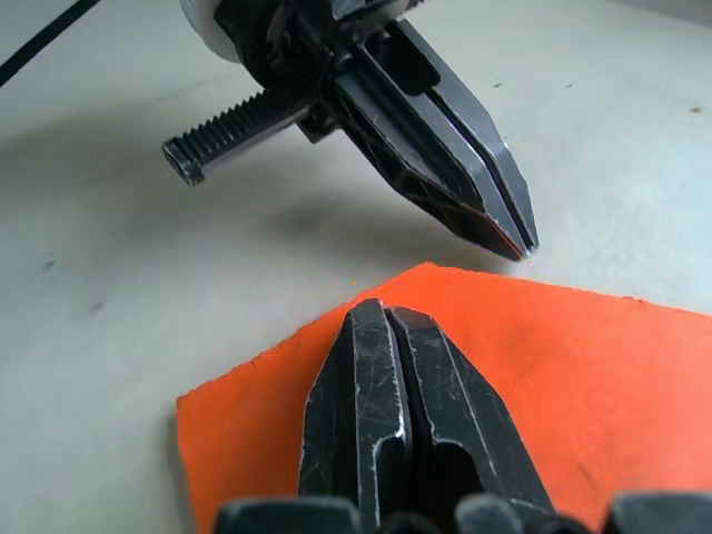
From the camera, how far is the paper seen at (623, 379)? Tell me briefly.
It's roughly 9.8 centimeters from the lens.
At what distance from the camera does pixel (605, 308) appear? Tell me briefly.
Its depth is about 11.1 centimeters.
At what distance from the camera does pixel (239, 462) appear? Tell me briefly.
Looks like 9.4 centimeters.
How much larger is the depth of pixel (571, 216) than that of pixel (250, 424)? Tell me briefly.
It's 4.3 centimeters deeper.
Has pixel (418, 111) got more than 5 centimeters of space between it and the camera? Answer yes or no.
yes
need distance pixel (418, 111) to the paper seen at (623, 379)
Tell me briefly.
About 8.2 centimeters, straight-line.
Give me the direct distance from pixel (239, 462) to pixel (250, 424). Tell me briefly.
I get 0.8 centimeters.
